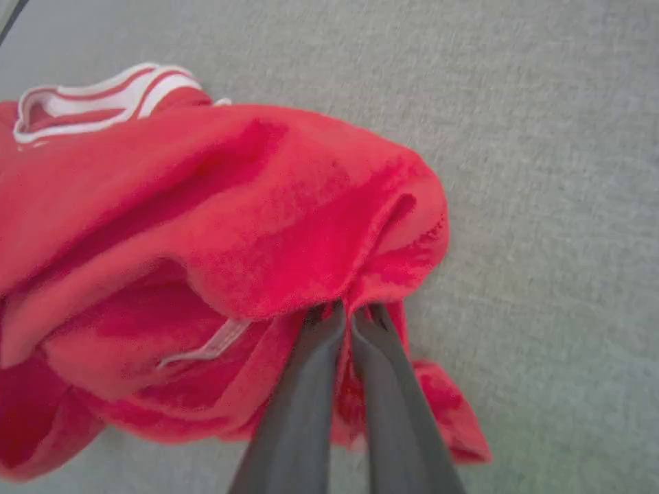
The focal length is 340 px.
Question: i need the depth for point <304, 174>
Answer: ~8.8 centimetres

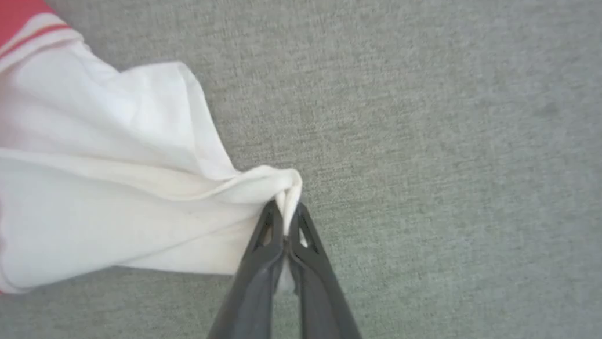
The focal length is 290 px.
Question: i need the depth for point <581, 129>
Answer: ~12.2 centimetres

